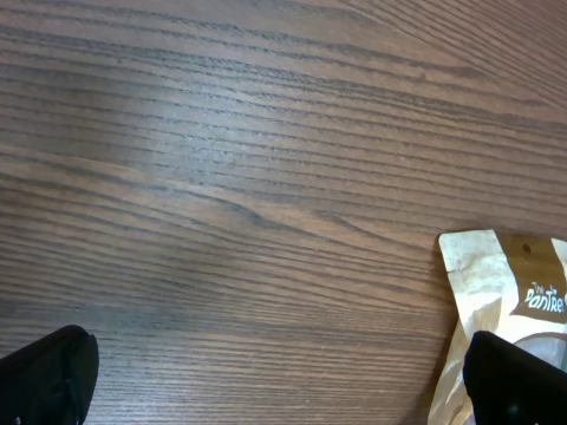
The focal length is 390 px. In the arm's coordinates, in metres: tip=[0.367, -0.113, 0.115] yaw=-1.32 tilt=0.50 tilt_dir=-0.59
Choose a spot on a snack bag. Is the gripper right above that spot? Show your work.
Snack bag: at (510, 308)
Spot straight below the gripper: (188, 246)
Error right in the image ≈ 0.205 m
Error up in the image ≈ -0.049 m
Image right, in the arm's axes = (cos(yaw), sin(yaw)) = (cos(-1.32), sin(-1.32)) = (0.248, -0.969)
Image up, in the arm's axes = (-sin(yaw), cos(yaw)) = (0.969, 0.248)
Move = error right × image right + error up × image up = 0.205 × (0.248, -0.969) + (-0.049) × (0.969, 0.248) = (0.003, -0.211) m
Goal = tip + move = (0.367, -0.113) + (0.003, -0.211) = (0.370, -0.324) m
Distance to move = √(0.003² + (-0.211)²) = 0.211 m
Lined up (within 0.02 m)? 0.211 ≥ 0.02, so no
